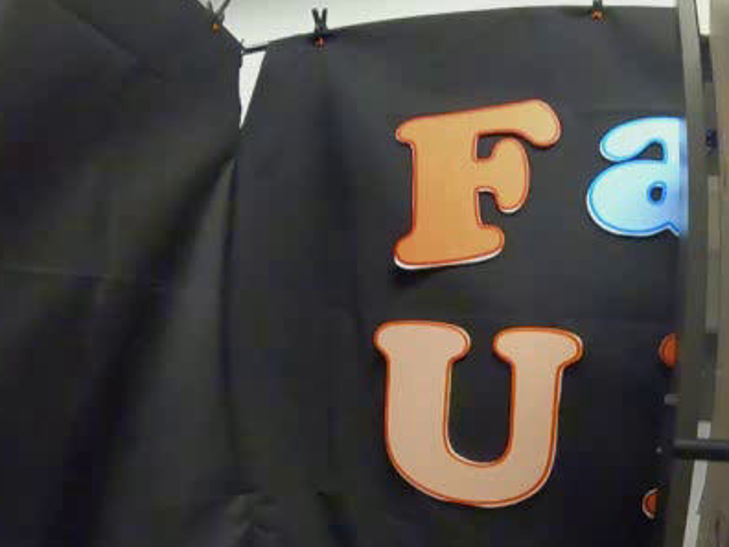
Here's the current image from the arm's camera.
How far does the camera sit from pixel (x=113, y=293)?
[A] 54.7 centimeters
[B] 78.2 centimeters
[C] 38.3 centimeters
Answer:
B
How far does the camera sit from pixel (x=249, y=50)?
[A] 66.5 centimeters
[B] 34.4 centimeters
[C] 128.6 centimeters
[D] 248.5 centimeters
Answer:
C
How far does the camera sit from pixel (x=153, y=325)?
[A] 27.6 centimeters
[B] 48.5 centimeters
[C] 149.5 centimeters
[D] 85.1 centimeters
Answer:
D
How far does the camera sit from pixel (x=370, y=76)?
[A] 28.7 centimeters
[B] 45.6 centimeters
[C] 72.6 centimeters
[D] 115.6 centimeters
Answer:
D
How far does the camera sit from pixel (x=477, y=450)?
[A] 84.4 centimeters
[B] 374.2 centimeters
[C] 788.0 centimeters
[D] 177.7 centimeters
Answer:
A
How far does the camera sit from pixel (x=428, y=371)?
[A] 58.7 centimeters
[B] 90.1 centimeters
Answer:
B
